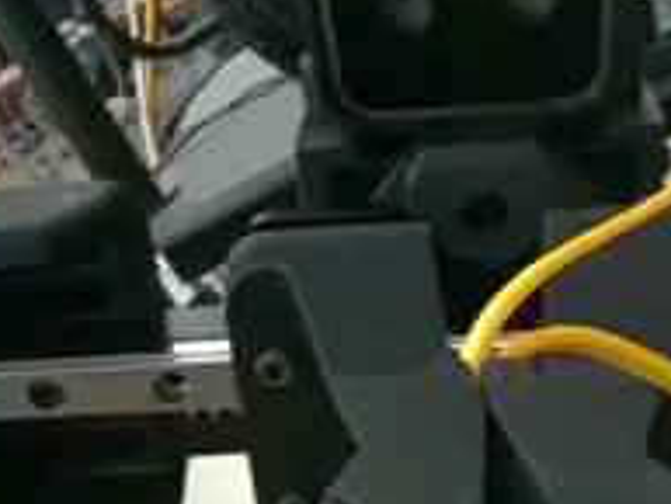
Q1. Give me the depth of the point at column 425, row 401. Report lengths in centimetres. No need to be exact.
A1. 10 cm.

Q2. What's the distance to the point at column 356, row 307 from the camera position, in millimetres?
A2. 148 mm.

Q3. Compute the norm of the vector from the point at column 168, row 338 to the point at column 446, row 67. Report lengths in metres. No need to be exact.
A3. 0.06 m.

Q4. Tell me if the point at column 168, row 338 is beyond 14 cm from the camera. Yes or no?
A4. Yes.

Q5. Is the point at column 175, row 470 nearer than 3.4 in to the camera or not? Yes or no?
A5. No.

